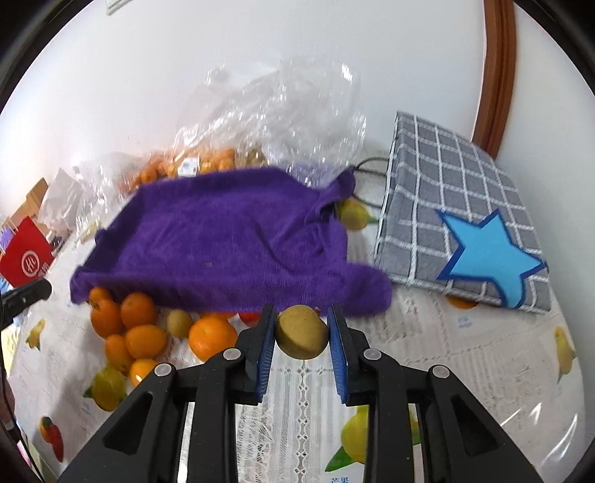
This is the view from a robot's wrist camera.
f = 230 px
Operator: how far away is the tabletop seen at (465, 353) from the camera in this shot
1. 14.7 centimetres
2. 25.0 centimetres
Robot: 1
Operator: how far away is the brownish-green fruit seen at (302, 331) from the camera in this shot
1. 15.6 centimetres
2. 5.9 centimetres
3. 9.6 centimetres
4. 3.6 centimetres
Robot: 3
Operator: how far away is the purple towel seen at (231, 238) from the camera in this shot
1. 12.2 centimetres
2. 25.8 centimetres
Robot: 2
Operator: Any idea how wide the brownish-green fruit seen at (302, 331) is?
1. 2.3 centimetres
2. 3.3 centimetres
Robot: 1
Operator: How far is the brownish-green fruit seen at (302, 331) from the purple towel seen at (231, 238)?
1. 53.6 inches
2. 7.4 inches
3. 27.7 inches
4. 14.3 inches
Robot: 2
